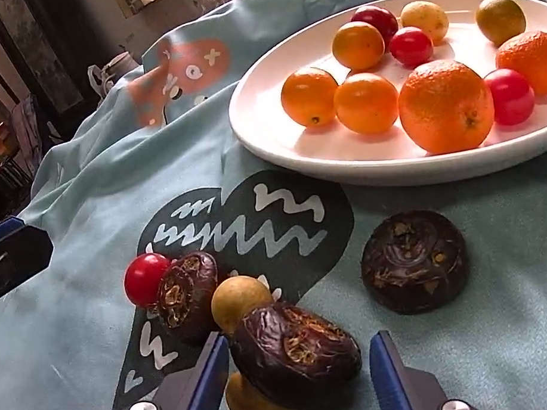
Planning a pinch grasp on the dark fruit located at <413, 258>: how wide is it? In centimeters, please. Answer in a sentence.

The physical width of the dark fruit located at <413, 258> comes out to 4.0 centimeters.

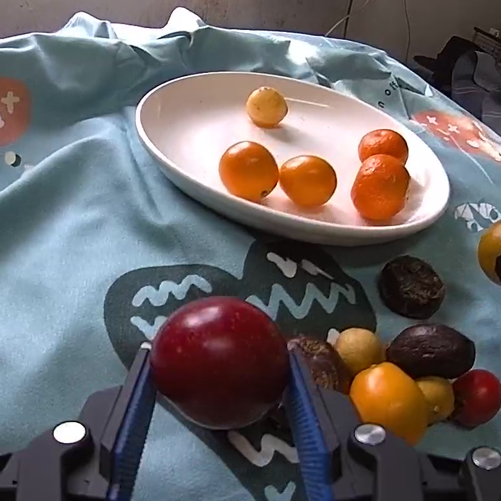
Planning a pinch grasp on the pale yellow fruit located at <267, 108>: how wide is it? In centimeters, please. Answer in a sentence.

The physical width of the pale yellow fruit located at <267, 108> comes out to 3.6 centimeters.

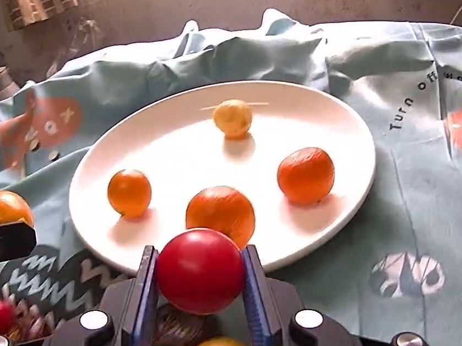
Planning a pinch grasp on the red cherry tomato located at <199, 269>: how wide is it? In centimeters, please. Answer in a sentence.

The physical width of the red cherry tomato located at <199, 269> comes out to 2.9 centimeters.

